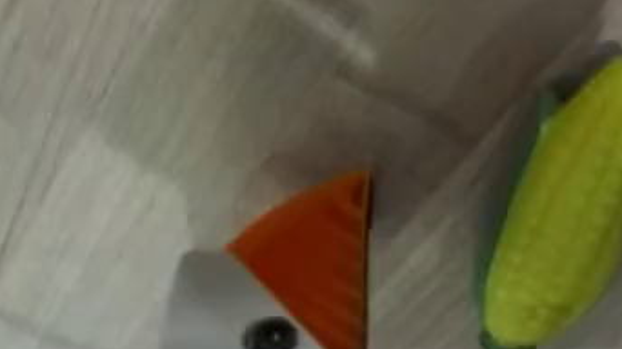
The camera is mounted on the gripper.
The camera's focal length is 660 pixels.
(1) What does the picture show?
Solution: A yellow-green ear of corn, probably a toy, lies on a grey, wood-look surface beside an orange wedge-shaped part attached to something pale.
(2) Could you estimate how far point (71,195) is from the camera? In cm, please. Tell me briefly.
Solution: I'd say 18.4 cm.
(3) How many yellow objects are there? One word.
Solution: One
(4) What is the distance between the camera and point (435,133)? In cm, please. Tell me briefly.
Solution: 17.6 cm, roughly.
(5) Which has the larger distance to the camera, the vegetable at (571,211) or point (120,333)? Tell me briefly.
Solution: Point (120,333) is further away.
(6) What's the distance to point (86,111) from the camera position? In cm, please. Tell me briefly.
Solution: 17.4 cm or so.
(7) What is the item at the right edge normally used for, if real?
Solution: Eating as food
